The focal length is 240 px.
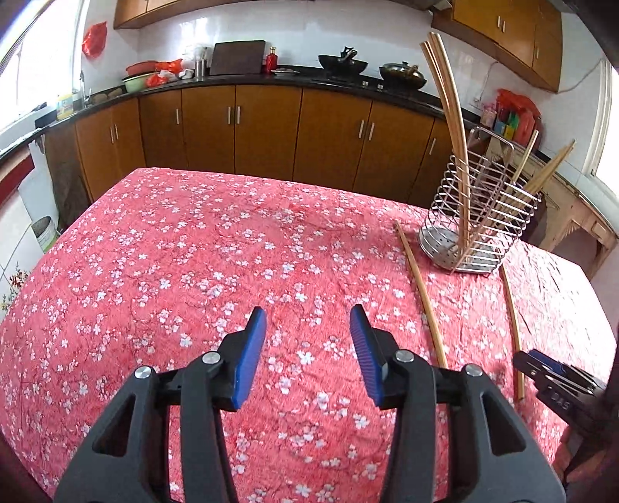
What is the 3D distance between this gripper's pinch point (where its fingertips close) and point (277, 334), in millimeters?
60

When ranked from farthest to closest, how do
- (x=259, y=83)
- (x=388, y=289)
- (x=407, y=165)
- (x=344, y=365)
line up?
(x=407, y=165)
(x=259, y=83)
(x=388, y=289)
(x=344, y=365)

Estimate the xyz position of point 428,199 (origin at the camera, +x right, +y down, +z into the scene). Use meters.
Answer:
(0.791, -0.342, 1.413)

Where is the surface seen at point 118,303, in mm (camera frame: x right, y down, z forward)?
(-176, 49, 165)

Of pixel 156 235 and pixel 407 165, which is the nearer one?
pixel 156 235

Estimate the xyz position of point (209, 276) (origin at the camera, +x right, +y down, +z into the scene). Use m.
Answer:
(-0.092, 0.023, 0.209)

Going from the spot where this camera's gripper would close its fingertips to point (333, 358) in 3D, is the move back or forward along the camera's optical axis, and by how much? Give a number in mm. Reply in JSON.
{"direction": "forward", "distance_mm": 37}

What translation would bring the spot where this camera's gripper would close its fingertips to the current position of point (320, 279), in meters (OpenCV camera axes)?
(0.011, -0.008, 0.095)

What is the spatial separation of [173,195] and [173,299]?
18.8cm

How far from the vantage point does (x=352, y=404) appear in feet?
0.462

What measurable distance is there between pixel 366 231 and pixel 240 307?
0.181m

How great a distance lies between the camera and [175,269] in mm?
207

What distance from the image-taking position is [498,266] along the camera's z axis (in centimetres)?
25.0

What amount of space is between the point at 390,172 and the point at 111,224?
1.399 m

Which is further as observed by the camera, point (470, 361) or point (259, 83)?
point (259, 83)

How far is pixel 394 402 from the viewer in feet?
0.204

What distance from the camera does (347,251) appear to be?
0.261 meters

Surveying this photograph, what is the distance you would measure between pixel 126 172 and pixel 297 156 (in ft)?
3.880

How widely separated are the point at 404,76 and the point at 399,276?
4.721 ft

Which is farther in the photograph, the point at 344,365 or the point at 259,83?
the point at 259,83

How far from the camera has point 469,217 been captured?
0.227 metres

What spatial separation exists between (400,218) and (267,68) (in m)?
1.680

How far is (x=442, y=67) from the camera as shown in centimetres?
14.3

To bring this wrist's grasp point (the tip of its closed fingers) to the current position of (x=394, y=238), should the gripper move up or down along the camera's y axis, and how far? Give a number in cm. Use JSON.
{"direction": "up", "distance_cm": 5.2}

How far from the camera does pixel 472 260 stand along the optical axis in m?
0.265

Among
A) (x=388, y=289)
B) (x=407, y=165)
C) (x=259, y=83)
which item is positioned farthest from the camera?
(x=407, y=165)

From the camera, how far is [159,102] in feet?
3.594
